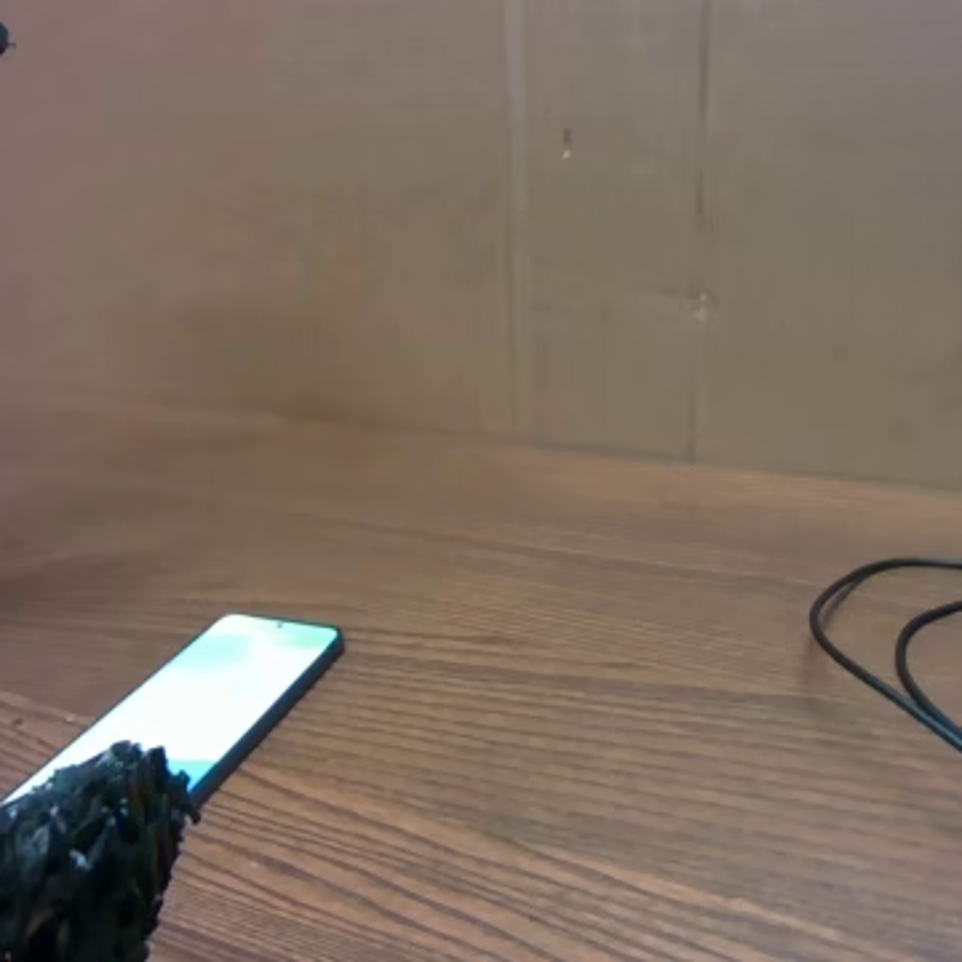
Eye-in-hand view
1. How far does the phone sit to either side of the jaws? Use centimetres. Roughly is fine.
18 centimeters to the left
2. How far is the phone beyond where the jaws currently end, along the gripper axis? Use centimetres. Roughly is fine.
24 centimeters
